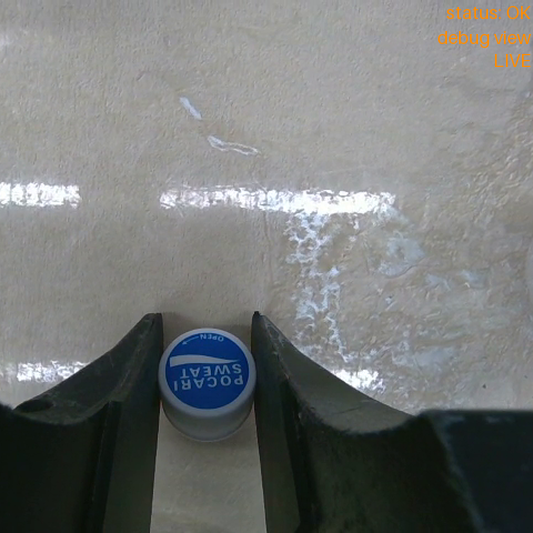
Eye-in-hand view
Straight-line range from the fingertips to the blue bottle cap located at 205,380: 29 millimetres.
